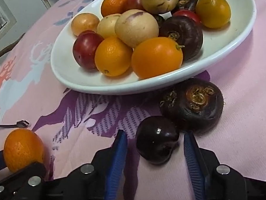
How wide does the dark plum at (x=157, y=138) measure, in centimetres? 3 centimetres
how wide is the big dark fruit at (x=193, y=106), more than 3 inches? No
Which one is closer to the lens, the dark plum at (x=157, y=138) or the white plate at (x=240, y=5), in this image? The dark plum
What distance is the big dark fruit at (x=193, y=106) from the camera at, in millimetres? 120 millimetres
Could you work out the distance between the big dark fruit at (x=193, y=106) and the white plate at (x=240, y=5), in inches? 5 inches
